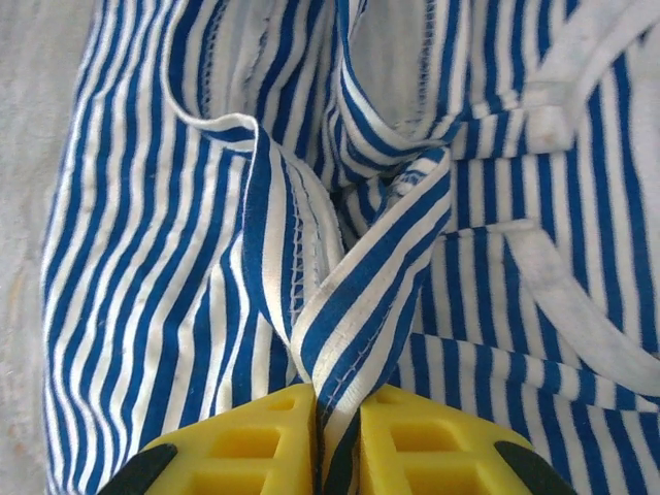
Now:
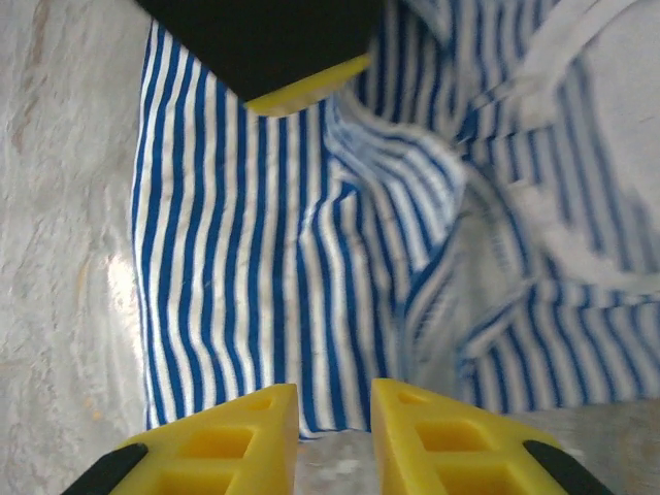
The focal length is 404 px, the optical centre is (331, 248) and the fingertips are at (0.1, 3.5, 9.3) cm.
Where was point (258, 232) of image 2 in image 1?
[174, 261]
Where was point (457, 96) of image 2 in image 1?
[452, 101]
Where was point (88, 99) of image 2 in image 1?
[35, 81]
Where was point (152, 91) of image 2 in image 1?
[86, 76]
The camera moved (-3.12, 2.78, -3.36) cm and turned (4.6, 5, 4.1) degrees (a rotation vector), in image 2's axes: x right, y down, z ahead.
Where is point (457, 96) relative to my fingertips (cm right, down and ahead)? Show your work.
Same point in image 1: (452, 101)
Lens distortion: small
With the camera's turn undone = (452, 101) rotated by (-4.6, -5, -4.1) degrees = (403, 133)
Shift in x = 403 − 457 = -54 px
Pixels from centre = 403 − 331 = 72 px
Depth = (focal length × move right − pixels from centre × move ahead) ÷ shift = (404 × (-3.12) − 72 × (-3.36)) ÷ (-54) = (-1260.48 − (-241.92)) ÷ (-54) = -1018.56 ÷ (-54) = 18.9 cm
Right of the camera = (x − centre x) × depth ÷ focal length = (457 − 331) × 18.9 ÷ 404 = 5.9 cm
Down from the camera = (y − centre y) × depth ÷ focal length = (96 − 248) × 18.9 ÷ 404 = -7.1 cm
From the fingertips = (right, down, depth) − fingertips = (5.9, -7.1, 18.9) − (0.1, 3.5, 9.3) = (5.8, -10.6, 9.6) cm
Between the fingers? no
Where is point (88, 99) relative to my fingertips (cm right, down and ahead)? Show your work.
Same point in image 1: (35, 81)
Lens distortion: small
With the camera's turn undone = (35, 81) rotated by (-4.6, -5, -4.1) degrees = (-24, 131)
Shift in x = -24 − 88 = -112 px
Pixels from centre = -24 − 331 = -355 px
Depth = (focal length × move right − pixels from centre × move ahead) ÷ shift = (404 × (-3.12) − (-355) × (-3.36)) ÷ (-112) = (-1260.48 − 1192.8) ÷ (-112) = -2453.28 ÷ (-112) = 21.9 cm
Right of the camera ≈ -13.4 cm
Down from the camera ≈ -8.2 cm
From the fingertips = (right, down, depth) − fingertips = (-13.4, -8.2, 21.9) − (0.1, 3.5, 9.3) = (-13.5, -11.7, 12.6) cm
Between the fingers? no
